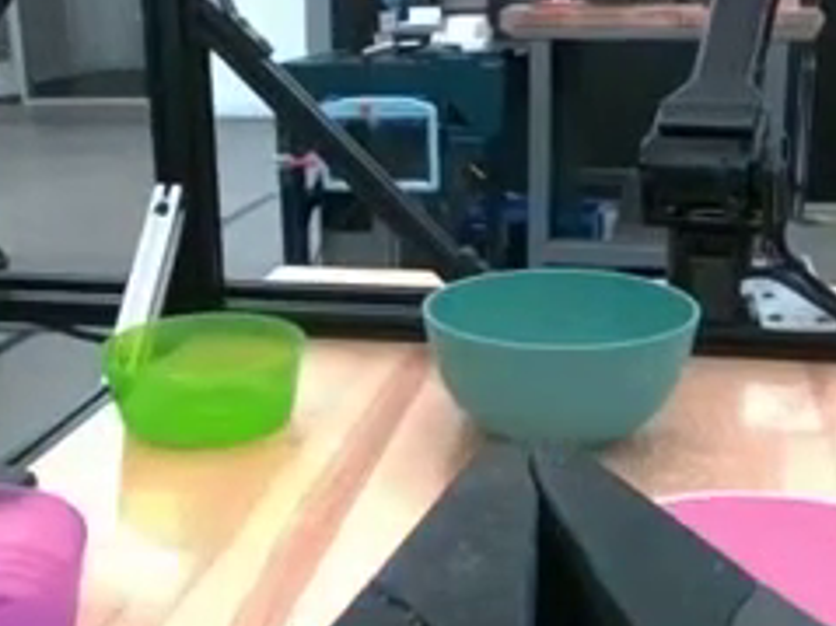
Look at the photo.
the move from the teal bowl at (547, 351) to the green bowl at (204, 368) in camera left/right, up/down, forward/back? Measure in cm.
Answer:
19.0 to the left / 1.6 down / 11.0 forward
Is the green bowl at (204, 368) wider than what fits between fingers that open to 5cm? (yes/no)
Answer:
yes
